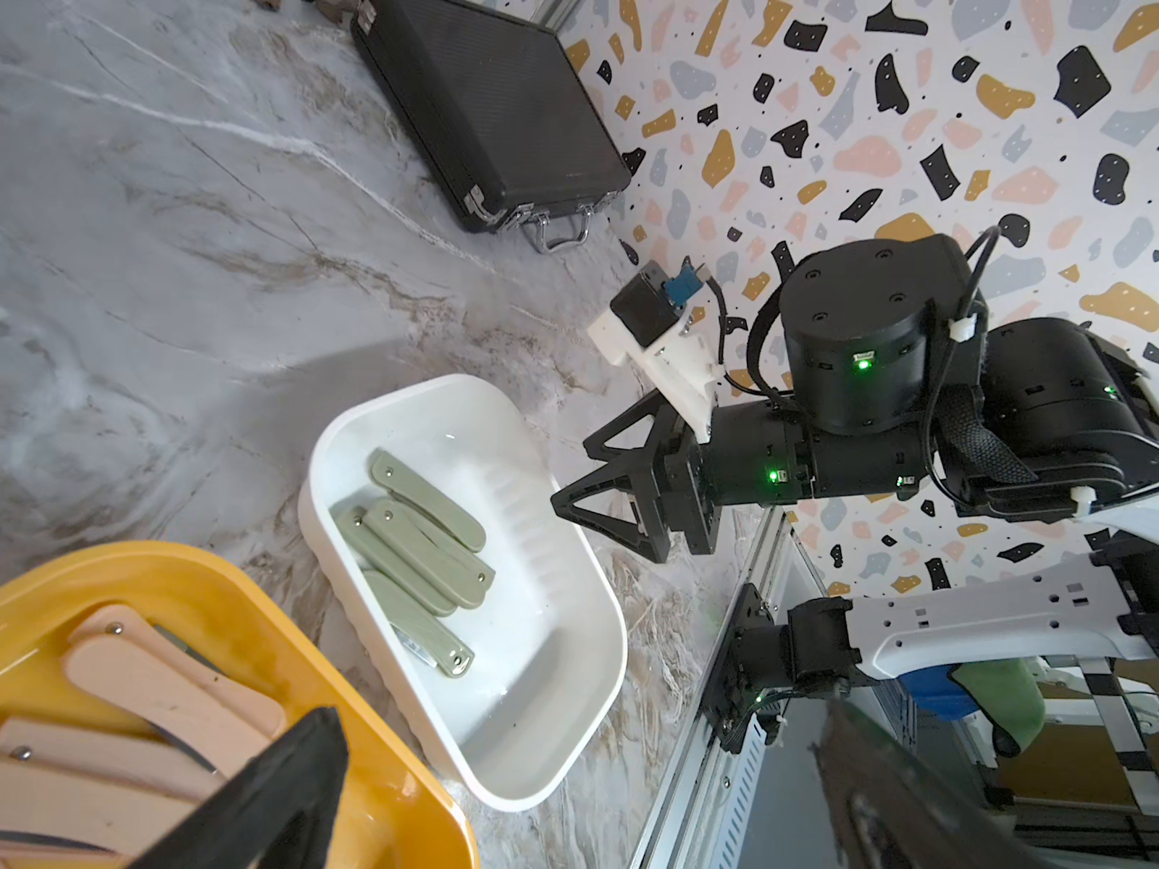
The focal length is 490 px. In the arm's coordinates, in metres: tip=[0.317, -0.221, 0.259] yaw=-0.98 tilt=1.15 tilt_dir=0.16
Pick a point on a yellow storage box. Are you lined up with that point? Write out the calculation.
Yellow storage box: at (360, 723)
Where the gripper would land, going straight down: (256, 741)
Error right in the picture ~ 0.028 m
Error up in the picture ~ 0.008 m
Picture right, in the arm's axes = (cos(yaw), sin(yaw)) = (cos(-0.98), sin(-0.98)) = (0.557, -0.830)
Picture up, in the arm's axes = (-sin(yaw), cos(yaw)) = (0.830, 0.557)
Move = error right * picture right + error up * picture up = 0.028 * (0.557, -0.830) + 0.008 * (0.830, 0.557) = (0.022, -0.019) m
Goal = tip + move = (0.317, -0.221) + (0.022, -0.019) = (0.339, -0.240) m
Length of the move = sqrt(0.022**2 + (-0.019)**2) = 0.029 m
Lined up (within 0.02 m)? 0.029 >= 0.02, so no
